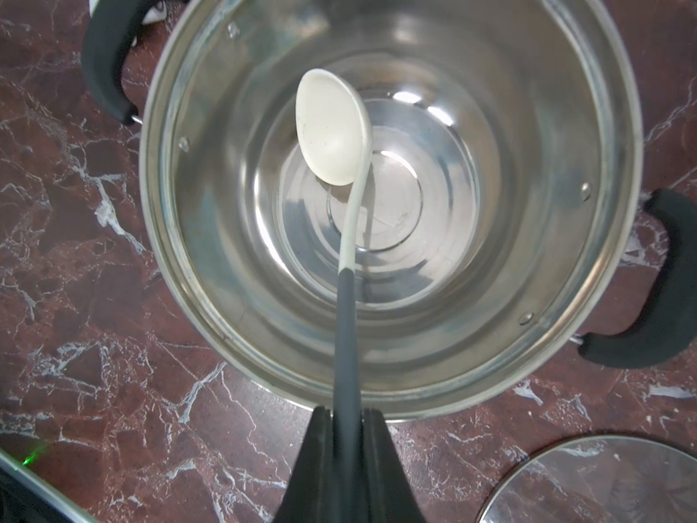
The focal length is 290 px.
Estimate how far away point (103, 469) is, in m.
0.288
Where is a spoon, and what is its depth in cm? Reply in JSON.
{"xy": [331, 115], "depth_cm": 21.0}
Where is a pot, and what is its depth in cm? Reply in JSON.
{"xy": [497, 88], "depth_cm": 20.8}
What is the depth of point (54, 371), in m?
0.296
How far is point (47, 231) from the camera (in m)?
0.301
